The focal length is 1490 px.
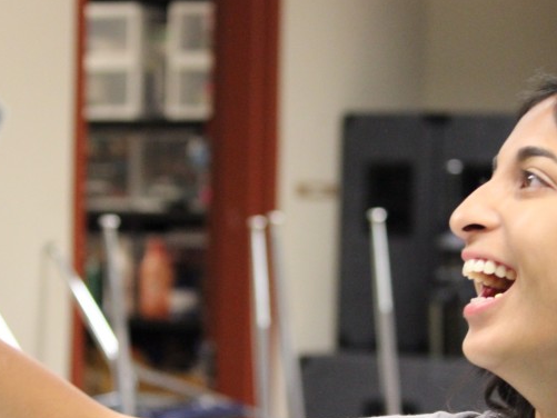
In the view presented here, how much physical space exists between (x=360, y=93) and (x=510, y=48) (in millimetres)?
748

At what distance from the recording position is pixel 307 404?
4864 mm

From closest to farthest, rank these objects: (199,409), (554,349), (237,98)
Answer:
(554,349)
(199,409)
(237,98)

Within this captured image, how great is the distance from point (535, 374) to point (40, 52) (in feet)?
8.95

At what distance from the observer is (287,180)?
4912 mm

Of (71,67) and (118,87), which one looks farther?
(118,87)

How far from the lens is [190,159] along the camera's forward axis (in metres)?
5.37

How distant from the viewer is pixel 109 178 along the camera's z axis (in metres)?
5.58

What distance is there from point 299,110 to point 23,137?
1.43 m

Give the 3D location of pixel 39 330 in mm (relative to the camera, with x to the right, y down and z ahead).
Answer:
(-610, 311, 3809)

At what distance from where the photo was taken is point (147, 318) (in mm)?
5245

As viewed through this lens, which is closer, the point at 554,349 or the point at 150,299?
the point at 554,349

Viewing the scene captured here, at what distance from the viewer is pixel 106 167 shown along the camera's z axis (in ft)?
18.3

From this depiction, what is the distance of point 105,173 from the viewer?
5596 mm

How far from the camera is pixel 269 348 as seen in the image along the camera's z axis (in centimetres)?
482

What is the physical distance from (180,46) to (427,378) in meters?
1.45

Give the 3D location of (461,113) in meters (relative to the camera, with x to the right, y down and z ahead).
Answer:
(0.61, -0.32, 4.97)

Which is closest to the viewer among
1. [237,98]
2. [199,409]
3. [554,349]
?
[554,349]

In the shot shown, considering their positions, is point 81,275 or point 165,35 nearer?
point 81,275

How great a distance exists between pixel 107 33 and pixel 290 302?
123 cm

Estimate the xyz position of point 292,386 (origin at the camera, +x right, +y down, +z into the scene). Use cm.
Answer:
(4, 47, 396)

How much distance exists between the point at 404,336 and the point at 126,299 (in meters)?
1.03

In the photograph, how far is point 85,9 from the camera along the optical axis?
3.99 metres
